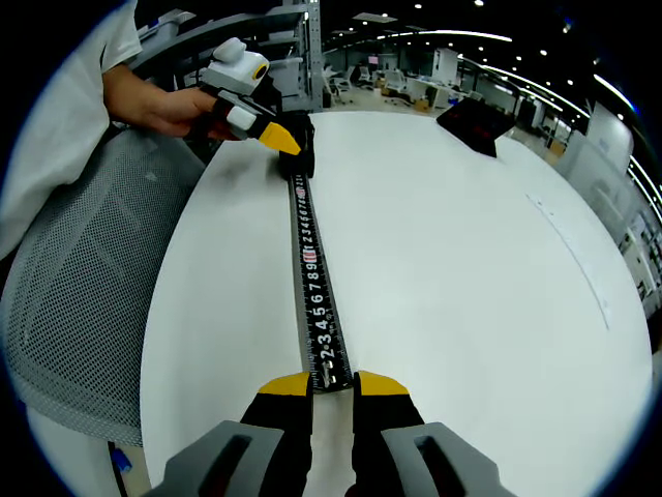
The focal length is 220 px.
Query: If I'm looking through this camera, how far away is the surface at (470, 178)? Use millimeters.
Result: 292 millimetres
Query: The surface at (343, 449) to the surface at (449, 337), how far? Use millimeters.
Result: 111 millimetres
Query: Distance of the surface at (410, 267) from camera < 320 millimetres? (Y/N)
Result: Y
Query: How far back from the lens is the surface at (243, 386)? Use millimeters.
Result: 123 millimetres
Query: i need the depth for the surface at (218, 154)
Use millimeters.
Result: 346 millimetres
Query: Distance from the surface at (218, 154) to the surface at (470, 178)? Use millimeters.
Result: 459 millimetres
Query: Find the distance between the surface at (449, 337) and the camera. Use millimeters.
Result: 145 millimetres
